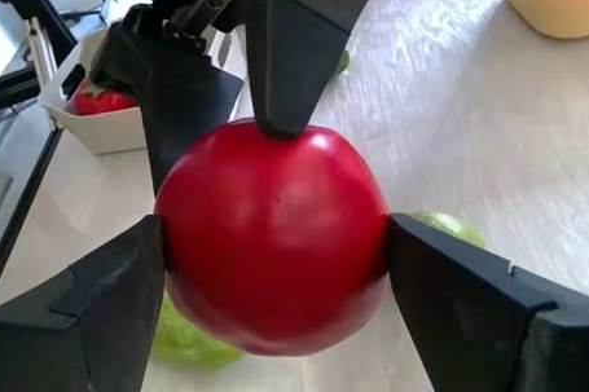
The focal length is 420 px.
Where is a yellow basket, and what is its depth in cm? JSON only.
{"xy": [576, 5], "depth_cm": 32.2}
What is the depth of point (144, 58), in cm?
17.1
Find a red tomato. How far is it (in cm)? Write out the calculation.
Location: (271, 208)
Opposite edges: (268, 355), (273, 139)
Apparent span = sqrt((273 - 268)^2 + (355 - 139)^2) = 216 px
Real span: about 5.4 cm
Distance = focal length * real span / apparent span = 420 * 5.4 / 216 = 10.5 cm
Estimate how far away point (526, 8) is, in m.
0.369
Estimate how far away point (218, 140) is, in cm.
10.7
